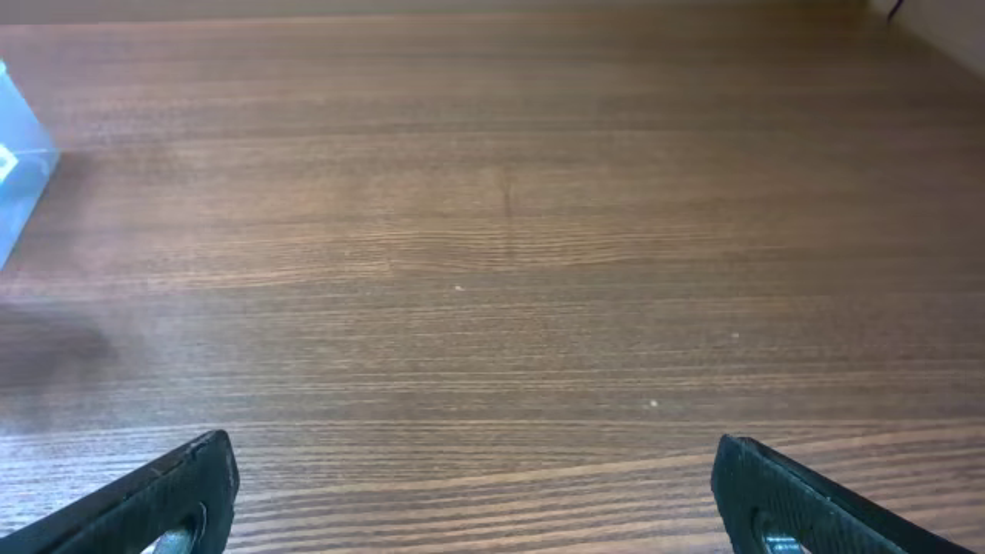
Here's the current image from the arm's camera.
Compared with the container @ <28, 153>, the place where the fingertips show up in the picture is lower.
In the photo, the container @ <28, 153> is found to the left of the gripper.
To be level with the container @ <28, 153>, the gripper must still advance 0.267 m.
